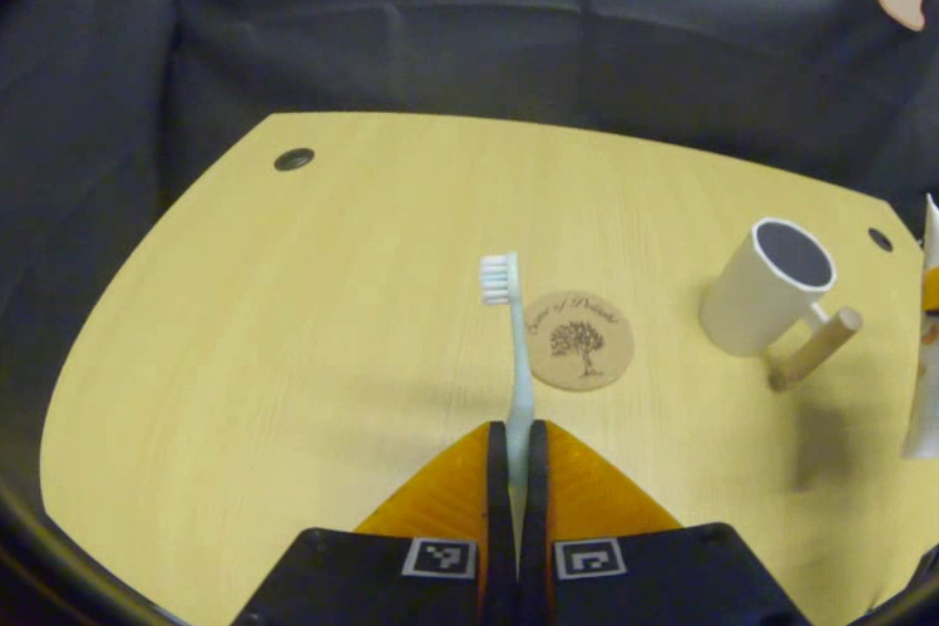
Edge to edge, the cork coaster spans 9.1cm.
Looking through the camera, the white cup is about 26.5cm away.
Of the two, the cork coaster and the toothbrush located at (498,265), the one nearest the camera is the toothbrush.
